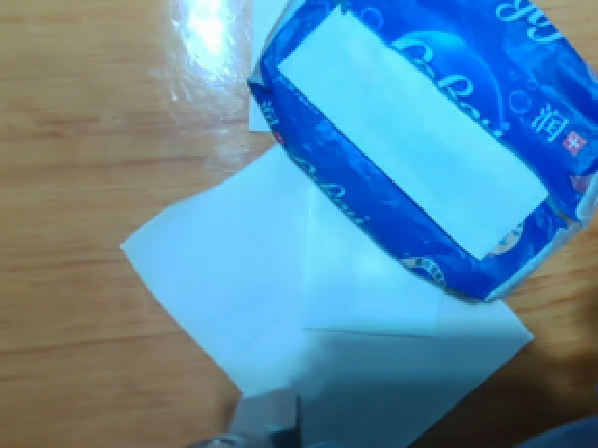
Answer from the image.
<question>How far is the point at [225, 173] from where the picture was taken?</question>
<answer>42.7 cm</answer>
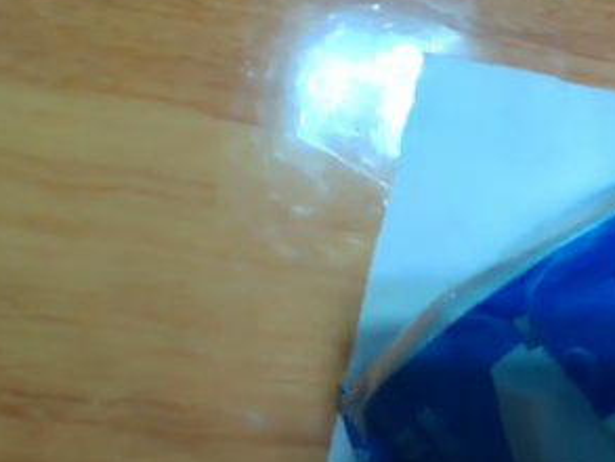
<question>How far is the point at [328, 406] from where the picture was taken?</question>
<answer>26.0 cm</answer>
